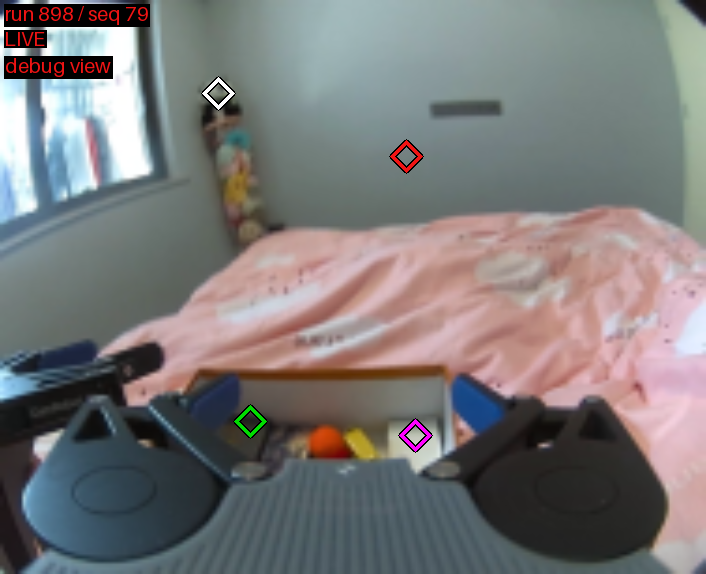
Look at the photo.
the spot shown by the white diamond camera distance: 170.9 centimeters.
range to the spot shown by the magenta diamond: 34.6 centimeters.
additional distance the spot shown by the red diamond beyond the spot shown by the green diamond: 142.2 centimeters.
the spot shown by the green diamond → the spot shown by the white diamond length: 208.8 centimeters.
